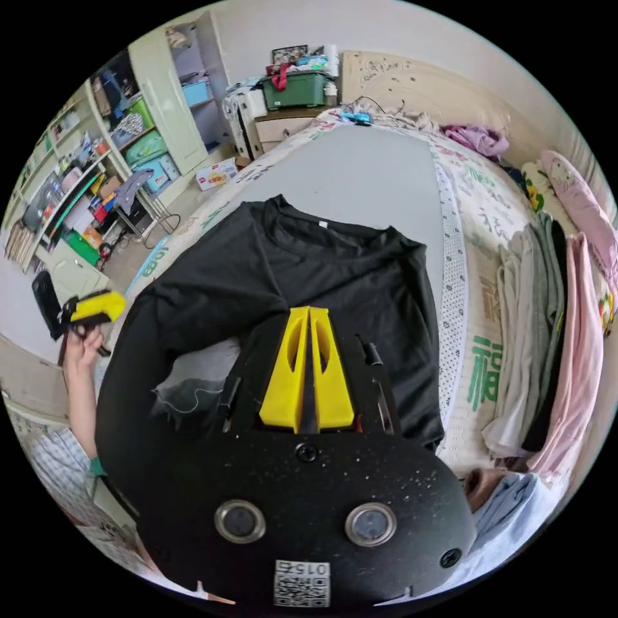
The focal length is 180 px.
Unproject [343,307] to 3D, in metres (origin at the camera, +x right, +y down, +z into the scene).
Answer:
(0.044, -0.006, 0.221)

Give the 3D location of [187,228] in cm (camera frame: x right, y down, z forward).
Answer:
(-29.9, -20.7, 36.8)

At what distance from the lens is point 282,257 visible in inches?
10.40

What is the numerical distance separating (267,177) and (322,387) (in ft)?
1.684

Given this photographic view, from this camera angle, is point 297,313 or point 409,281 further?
point 409,281

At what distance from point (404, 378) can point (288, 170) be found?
0.524 metres

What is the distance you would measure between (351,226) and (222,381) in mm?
295

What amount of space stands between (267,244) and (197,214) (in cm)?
31.0

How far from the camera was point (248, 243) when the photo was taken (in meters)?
0.281

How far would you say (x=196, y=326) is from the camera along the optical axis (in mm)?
229

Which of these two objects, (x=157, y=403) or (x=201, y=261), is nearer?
(x=157, y=403)

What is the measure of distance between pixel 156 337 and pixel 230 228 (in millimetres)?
224

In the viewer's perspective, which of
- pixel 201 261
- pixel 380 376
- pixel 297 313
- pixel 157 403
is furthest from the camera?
pixel 201 261

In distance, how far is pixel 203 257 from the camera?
27.5cm

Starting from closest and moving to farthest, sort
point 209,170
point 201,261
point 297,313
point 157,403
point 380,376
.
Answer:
point 380,376 < point 297,313 < point 157,403 < point 201,261 < point 209,170

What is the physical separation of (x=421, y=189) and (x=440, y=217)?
0.110 meters

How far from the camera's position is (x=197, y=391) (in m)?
0.191

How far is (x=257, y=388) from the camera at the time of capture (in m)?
0.068

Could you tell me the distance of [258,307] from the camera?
0.229 m

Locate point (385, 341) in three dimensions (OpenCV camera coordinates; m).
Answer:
(0.091, 0.034, 0.199)

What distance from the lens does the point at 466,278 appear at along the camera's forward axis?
23.3 cm

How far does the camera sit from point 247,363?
78mm

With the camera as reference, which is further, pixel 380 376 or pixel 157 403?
pixel 157 403
